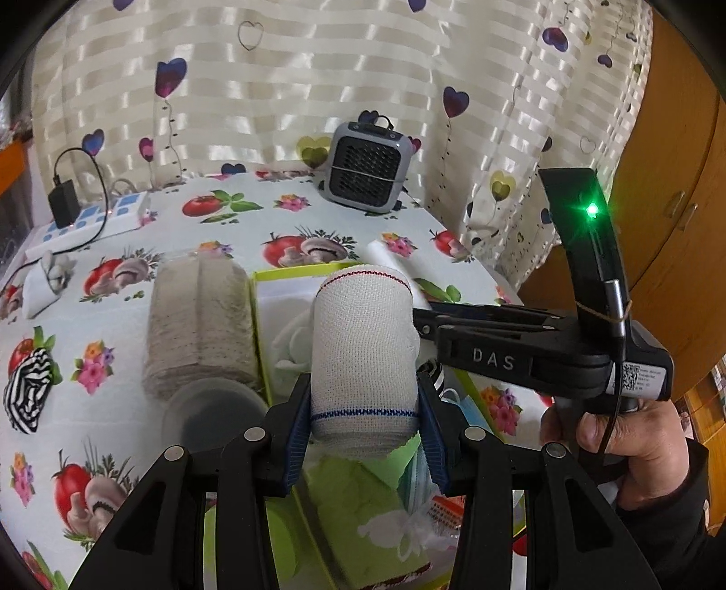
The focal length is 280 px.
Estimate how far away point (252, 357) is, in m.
0.177
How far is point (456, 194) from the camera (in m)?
0.521
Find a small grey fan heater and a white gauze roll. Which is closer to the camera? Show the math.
Small grey fan heater: pixel (369, 158), depth ≈ 35.6 cm
White gauze roll: pixel (364, 390), depth ≈ 9.2 cm
Depths: 9.2 < 35.6
Answer: white gauze roll
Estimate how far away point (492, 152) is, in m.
0.426
